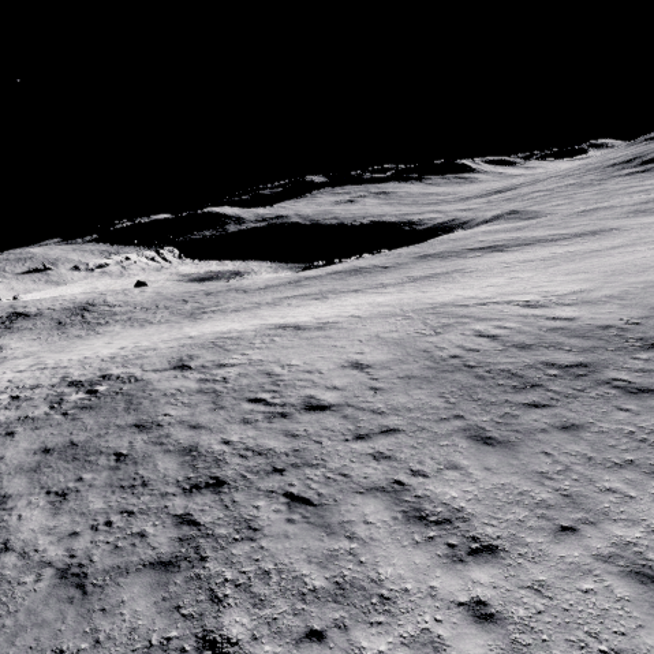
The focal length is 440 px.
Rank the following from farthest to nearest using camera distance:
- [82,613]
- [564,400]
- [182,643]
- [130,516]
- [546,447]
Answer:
[564,400] → [130,516] → [546,447] → [82,613] → [182,643]

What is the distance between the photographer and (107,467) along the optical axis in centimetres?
1148

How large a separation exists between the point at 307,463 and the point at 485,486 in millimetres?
3888

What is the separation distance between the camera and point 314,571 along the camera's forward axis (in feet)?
22.8

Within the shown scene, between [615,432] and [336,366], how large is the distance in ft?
28.9

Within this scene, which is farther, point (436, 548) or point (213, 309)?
point (213, 309)

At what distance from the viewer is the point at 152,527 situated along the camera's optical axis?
886 cm

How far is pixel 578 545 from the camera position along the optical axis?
6.27 meters

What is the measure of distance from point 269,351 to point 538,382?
36.4 feet

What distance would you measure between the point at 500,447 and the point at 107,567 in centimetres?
779

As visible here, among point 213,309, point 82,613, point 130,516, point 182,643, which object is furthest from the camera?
point 213,309

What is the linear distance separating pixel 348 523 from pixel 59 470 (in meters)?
8.27

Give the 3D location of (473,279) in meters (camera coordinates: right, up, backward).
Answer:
(11.48, 3.67, -33.30)

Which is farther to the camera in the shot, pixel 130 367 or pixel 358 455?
pixel 130 367

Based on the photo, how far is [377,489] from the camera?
851 cm

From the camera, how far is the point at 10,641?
6989mm

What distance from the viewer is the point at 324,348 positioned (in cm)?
1781

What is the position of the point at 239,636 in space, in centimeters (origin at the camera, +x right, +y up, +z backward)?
(-119, -432, -618)

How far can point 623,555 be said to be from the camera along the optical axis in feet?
19.5

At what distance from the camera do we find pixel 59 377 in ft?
68.7

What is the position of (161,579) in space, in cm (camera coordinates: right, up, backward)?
(-272, -422, -751)

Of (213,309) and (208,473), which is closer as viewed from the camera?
(208,473)

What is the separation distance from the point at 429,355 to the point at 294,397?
4.82 m
